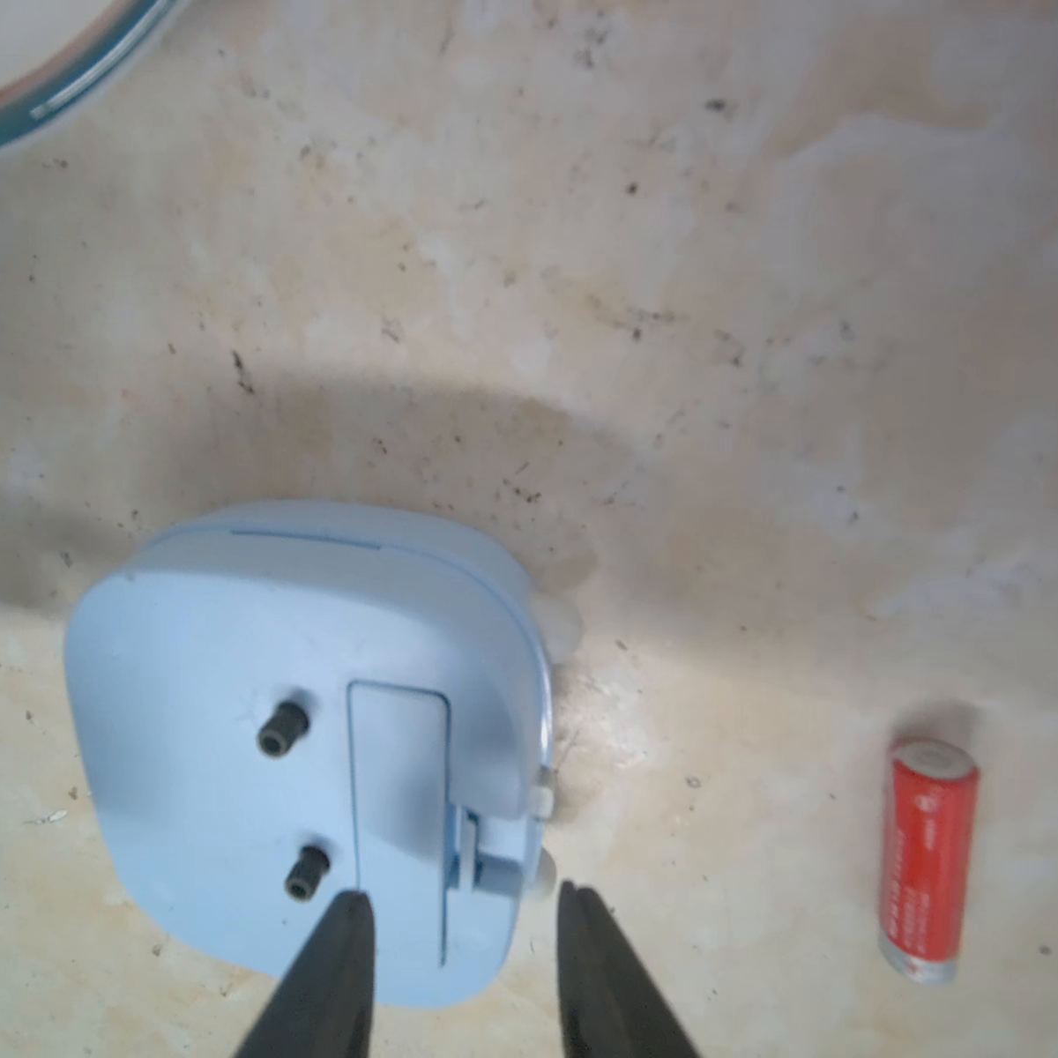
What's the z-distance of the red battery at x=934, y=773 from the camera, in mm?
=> Approx. 110 millimeters
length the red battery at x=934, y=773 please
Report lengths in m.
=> Approx. 0.050 meters
